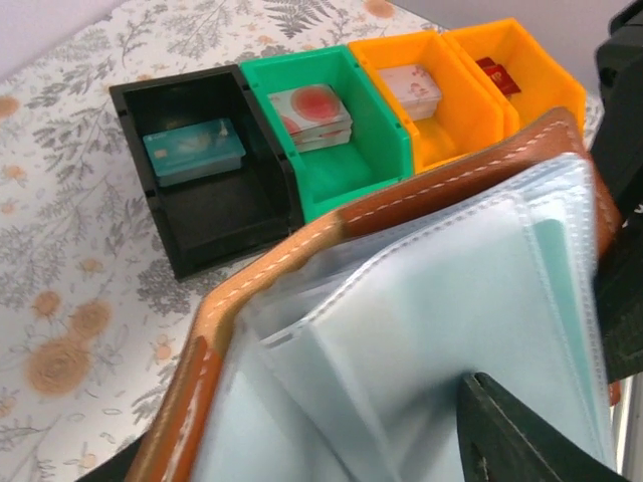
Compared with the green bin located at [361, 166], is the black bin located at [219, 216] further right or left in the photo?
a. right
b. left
b

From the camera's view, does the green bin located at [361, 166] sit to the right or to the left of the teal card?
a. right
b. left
a

